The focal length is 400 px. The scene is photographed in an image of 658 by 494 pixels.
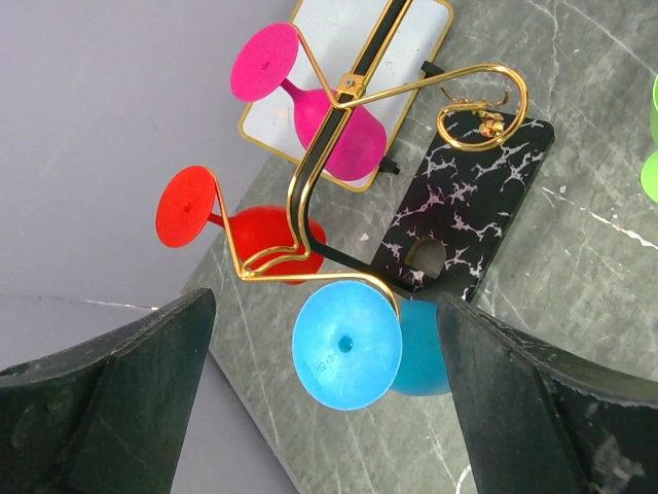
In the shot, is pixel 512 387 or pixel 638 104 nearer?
pixel 512 387

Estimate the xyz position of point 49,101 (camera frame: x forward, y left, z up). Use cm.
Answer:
(48.7, 34.0, 18.1)

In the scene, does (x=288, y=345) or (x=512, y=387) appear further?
(x=288, y=345)

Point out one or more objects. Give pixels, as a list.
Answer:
- pink wine glass (360, 144)
- red wine glass (261, 237)
- blue wine glass (346, 346)
- wine glass rack (309, 175)

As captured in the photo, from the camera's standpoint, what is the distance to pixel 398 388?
312 millimetres

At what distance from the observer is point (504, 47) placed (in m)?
0.537

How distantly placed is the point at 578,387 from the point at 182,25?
2.010 ft

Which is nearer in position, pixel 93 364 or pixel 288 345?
pixel 93 364

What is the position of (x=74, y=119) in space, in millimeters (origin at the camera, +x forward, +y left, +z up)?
(515, 328, 168)

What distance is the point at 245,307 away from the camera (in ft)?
2.269

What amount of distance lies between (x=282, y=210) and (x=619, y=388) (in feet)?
1.280

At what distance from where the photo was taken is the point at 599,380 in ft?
0.238

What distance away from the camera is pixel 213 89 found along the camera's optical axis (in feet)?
1.997

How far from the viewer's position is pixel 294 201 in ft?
0.998

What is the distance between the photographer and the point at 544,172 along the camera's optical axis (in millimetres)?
474

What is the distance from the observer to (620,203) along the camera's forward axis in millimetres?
424

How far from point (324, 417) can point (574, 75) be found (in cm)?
54.3

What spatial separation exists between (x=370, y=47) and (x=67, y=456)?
303 mm
